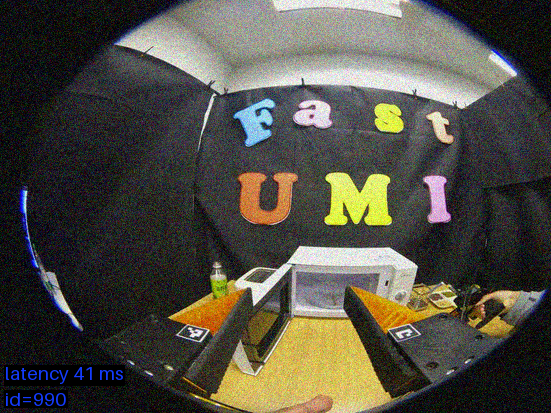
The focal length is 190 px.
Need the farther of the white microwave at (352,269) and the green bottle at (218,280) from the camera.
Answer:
the green bottle
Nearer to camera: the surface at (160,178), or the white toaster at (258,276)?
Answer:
the white toaster at (258,276)
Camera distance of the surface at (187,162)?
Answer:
about 36.8 inches
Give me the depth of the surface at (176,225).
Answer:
about 34.6 inches
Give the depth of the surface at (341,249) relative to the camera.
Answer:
about 27.0 inches
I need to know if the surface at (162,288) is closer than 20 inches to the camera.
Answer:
no
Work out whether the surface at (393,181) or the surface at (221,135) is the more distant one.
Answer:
the surface at (221,135)
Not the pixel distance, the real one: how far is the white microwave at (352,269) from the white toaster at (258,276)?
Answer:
about 12.1 inches
